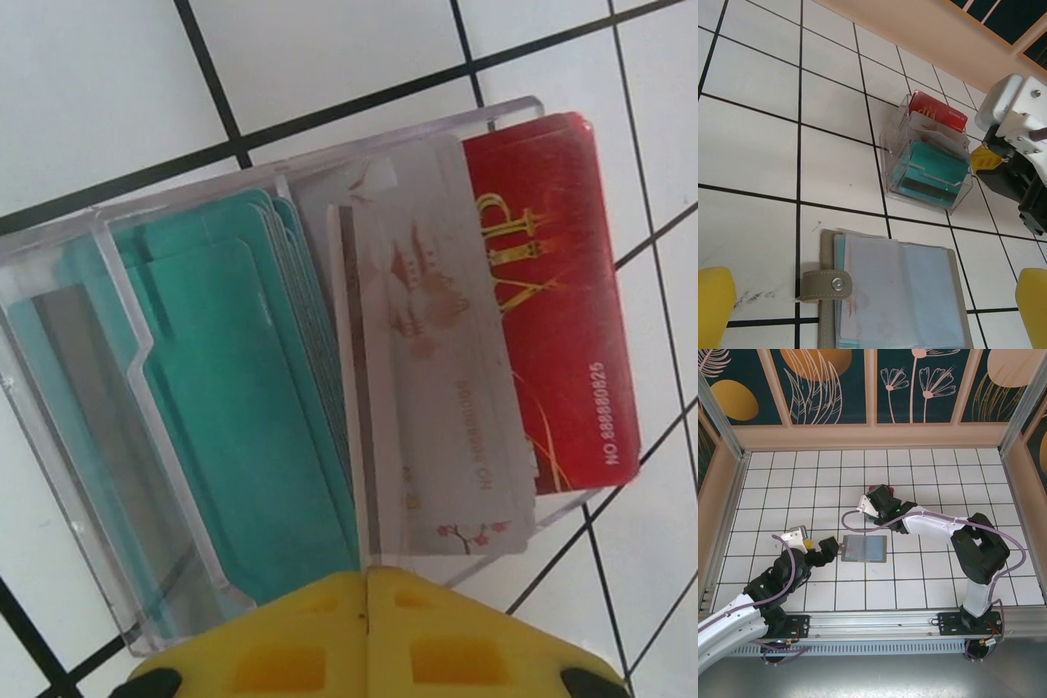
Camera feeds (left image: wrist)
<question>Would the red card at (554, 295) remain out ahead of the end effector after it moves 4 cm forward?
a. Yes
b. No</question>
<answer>a.</answer>
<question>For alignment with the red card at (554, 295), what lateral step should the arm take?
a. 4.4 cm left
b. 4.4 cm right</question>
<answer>b.</answer>
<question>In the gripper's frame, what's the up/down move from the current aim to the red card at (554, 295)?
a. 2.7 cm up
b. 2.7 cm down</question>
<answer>a.</answer>
